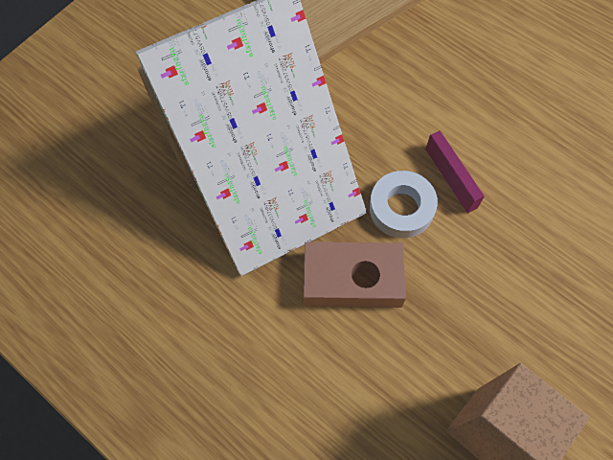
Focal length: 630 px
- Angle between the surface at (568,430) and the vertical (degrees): 90
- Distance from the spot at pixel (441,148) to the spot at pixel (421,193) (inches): 1.9
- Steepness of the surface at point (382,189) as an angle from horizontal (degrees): 1
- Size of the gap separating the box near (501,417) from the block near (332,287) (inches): 3.8
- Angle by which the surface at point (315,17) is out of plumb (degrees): 90
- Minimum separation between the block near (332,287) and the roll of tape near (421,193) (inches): 0.6
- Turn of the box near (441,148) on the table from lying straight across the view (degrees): 63
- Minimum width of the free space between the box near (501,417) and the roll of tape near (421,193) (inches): 5.9
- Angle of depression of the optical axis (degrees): 68
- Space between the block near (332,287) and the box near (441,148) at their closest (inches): 3.1
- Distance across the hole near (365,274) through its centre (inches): 1.0
